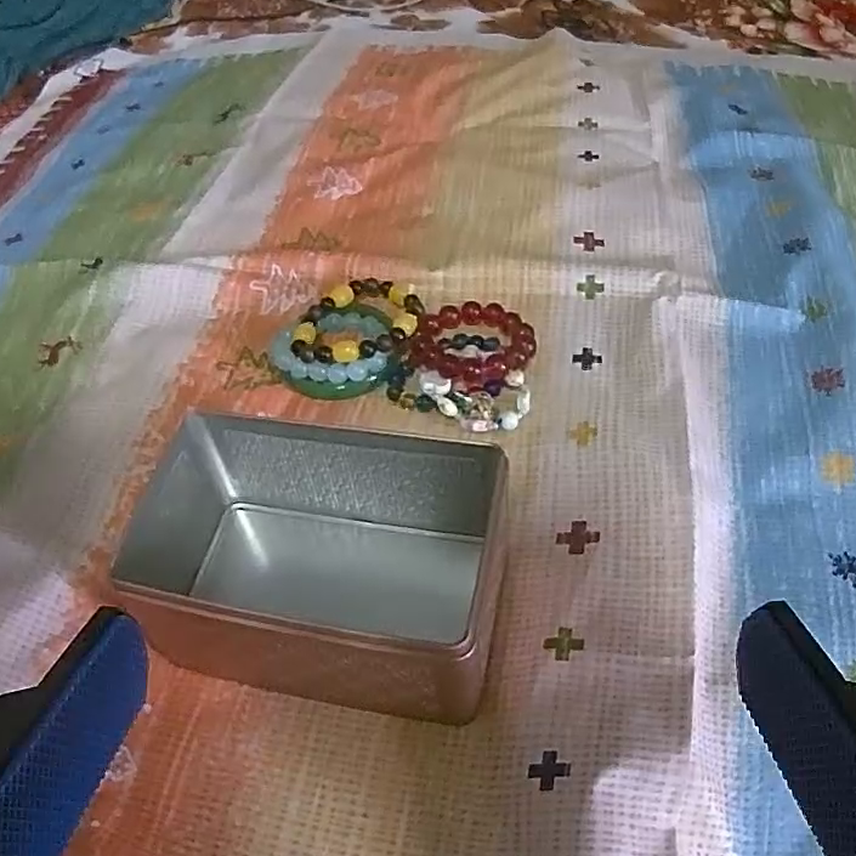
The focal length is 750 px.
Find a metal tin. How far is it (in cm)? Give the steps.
Location: (311, 561)
Edge pixels: (287, 693), (332, 427)
Size in pixels = √((332 - 287)² + (693 - 427)²) = 270 px
True size ≈ 11.0 cm
Depth = focal length × true size / size in pixels = 750 × 11.0 / 270 = 30.6 cm
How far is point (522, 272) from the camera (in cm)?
44.8
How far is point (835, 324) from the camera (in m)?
0.410
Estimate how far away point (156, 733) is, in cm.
27.6
